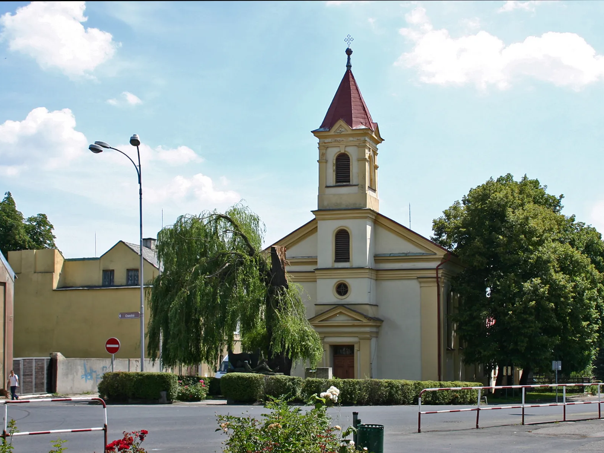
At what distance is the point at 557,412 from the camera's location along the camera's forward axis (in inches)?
1003

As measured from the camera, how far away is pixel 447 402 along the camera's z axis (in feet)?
93.1

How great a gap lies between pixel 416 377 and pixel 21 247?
1303 inches

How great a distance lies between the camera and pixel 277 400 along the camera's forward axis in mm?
9637

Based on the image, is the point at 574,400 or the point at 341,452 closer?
the point at 341,452

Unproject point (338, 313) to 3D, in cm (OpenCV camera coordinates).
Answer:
(191, 454, 3969)

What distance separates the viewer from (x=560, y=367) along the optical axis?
4235cm

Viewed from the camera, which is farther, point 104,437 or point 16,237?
point 16,237

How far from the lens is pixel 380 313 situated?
41016 millimetres

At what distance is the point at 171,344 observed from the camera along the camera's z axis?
29.5 metres

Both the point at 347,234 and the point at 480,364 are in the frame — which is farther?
the point at 480,364

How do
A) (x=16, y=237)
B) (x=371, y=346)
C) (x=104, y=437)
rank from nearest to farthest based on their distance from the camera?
(x=104, y=437) → (x=371, y=346) → (x=16, y=237)

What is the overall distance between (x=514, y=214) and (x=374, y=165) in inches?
312

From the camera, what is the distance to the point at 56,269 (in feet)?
161

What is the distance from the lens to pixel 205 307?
29986 mm

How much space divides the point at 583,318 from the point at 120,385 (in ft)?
82.7

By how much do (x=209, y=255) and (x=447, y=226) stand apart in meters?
19.5

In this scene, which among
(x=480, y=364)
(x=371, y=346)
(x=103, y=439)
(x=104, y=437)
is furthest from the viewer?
(x=480, y=364)

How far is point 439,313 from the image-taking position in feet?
131

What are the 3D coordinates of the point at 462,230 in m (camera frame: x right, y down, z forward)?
(8.73, 0.21, 41.66)

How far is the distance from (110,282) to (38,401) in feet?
122

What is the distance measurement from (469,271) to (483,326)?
3.21 metres

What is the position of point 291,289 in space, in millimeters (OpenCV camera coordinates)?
(-451, 2627, 31763)
